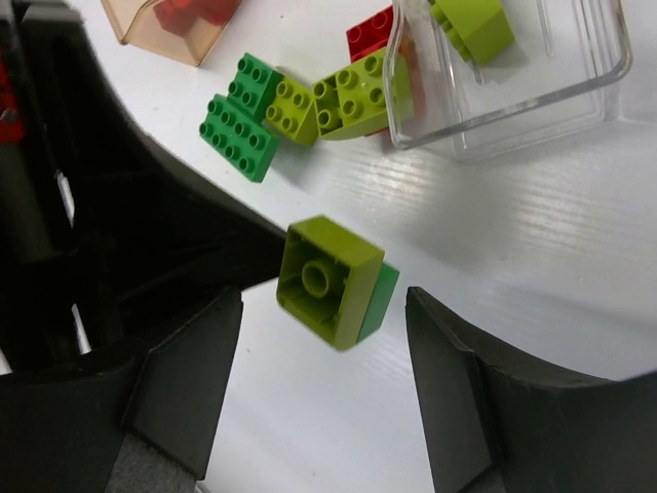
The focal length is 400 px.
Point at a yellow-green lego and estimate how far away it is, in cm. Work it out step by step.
Location: (291, 113)
Endpoints: (285, 135), (308, 89)
Size in pixels = sqrt((308 - 285)^2 + (135 - 89)^2) = 51 px
True size ≈ 3.1 cm
Distance from the camera = focal length * true size / size in pixels = 400 * 3.1 / 51 = 24.3 cm
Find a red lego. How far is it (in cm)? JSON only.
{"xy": [368, 36], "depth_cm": 21.9}
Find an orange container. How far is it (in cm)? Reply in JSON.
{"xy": [181, 30], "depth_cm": 29.9}
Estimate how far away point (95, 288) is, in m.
0.11
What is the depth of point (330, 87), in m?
0.21
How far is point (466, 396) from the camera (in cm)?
7.9
